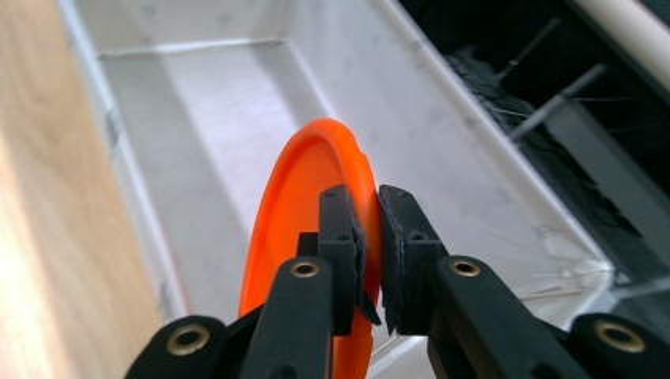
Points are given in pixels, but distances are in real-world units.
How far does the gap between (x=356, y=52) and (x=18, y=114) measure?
36.8cm

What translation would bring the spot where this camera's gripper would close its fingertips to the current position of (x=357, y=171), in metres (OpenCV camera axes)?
(-0.001, -0.013, 0.005)

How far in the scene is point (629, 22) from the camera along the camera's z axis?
0.83 metres

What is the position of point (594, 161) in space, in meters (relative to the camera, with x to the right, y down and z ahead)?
(1.006, -0.106, 1.316)

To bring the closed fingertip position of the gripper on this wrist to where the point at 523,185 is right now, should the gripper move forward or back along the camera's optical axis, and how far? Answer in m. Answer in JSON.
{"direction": "forward", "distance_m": 0.173}

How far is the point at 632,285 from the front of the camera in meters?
1.32

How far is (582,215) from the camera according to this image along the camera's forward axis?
5.273ft

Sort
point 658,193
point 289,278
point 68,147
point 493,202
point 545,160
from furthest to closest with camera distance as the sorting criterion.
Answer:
point 545,160, point 658,193, point 68,147, point 493,202, point 289,278

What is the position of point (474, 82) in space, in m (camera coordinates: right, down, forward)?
(0.734, -0.556, 1.789)

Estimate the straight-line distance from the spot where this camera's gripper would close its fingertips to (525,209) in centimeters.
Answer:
23.8

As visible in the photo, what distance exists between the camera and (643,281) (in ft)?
4.23

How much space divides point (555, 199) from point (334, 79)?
304mm

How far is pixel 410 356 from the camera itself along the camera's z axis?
1.172ft

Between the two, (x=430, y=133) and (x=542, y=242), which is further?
(x=430, y=133)

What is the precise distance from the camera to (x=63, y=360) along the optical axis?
27.3cm

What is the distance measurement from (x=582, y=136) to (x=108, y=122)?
5.177ft

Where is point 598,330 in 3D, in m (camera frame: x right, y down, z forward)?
(0.043, 0.023, 0.056)

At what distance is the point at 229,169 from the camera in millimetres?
397

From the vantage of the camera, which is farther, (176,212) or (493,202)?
(176,212)

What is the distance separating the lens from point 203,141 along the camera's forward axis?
1.320 ft

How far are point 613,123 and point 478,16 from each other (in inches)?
32.55

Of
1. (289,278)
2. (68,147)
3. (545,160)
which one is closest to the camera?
(289,278)

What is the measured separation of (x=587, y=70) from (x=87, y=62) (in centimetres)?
183.2

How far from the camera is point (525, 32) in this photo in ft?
5.42

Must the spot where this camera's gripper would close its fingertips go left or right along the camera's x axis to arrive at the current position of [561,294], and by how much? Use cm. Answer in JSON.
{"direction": "right", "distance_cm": 16.4}

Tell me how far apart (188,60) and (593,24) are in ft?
2.86

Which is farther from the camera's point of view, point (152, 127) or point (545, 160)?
point (545, 160)
